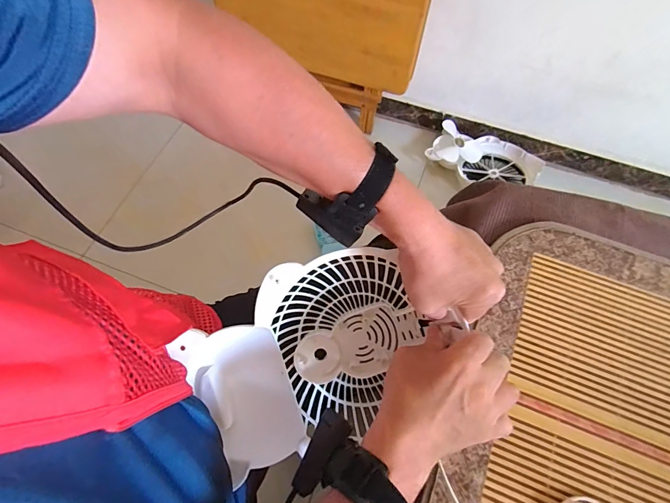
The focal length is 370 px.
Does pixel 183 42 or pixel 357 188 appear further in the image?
pixel 357 188

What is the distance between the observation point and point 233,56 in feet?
0.783

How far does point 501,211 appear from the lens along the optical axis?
1.628 ft

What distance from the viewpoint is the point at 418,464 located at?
1.010 feet

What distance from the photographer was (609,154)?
102.6 cm

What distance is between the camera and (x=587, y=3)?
84.8 centimetres

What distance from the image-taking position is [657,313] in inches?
16.91

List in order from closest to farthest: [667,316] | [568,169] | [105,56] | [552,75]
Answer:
1. [105,56]
2. [667,316]
3. [552,75]
4. [568,169]

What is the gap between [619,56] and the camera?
34.48 inches

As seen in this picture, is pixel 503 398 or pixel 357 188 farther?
pixel 503 398

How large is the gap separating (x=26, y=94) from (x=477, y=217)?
47.4cm

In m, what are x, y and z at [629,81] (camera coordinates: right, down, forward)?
(0.714, -0.412, 0.892)

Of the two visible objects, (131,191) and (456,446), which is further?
(131,191)

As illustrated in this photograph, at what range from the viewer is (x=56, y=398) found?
16.7 cm

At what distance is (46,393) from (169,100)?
7.44 inches

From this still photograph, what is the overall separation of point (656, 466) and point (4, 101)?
576 millimetres

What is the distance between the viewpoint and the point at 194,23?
0.751 feet

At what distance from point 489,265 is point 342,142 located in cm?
17.0

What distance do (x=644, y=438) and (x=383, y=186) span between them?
0.376 m

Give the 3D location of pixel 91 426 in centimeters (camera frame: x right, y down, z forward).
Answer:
(-12.1, 8.7, 18.3)

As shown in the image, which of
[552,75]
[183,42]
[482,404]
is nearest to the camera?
[183,42]

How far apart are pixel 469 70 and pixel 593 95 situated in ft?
1.037

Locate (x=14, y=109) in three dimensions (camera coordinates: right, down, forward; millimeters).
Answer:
(-147, -65, 169)
